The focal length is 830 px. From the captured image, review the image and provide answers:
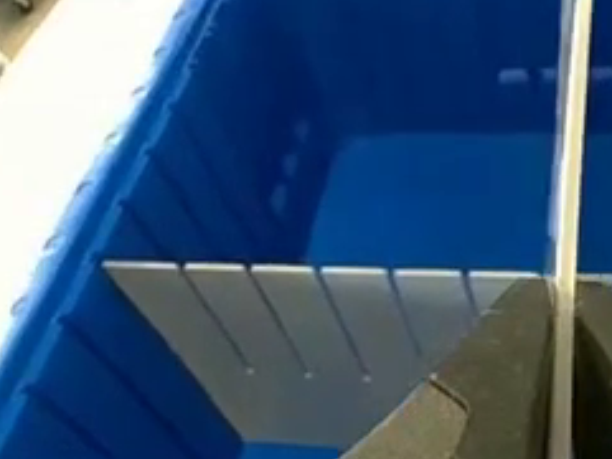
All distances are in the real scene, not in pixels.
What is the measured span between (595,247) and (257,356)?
22.8 centimetres

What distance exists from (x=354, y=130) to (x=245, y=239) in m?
0.17

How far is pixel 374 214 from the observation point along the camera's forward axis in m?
0.58

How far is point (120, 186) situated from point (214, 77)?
0.10 m

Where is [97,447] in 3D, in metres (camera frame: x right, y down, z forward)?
(-0.084, 0.091, 0.379)

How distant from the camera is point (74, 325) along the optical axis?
370mm

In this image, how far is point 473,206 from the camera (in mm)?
554

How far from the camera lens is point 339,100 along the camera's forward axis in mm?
611

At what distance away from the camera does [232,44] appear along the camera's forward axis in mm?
495

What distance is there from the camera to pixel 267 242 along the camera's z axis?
0.53 m

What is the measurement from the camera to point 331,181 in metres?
0.61

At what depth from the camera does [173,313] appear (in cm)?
40.1

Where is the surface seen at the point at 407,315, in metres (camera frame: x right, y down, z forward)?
(0.045, 0.037, 0.361)

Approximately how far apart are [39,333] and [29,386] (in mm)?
22

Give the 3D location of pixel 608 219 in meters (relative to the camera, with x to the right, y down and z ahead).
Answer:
(0.196, -0.006, 0.511)

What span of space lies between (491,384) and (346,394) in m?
0.36

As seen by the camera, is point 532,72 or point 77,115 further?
point 77,115

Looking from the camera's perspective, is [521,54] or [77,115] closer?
[521,54]

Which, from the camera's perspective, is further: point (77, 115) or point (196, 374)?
point (77, 115)

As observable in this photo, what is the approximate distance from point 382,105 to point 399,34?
6.6 centimetres

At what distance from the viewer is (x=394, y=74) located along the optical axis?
589mm
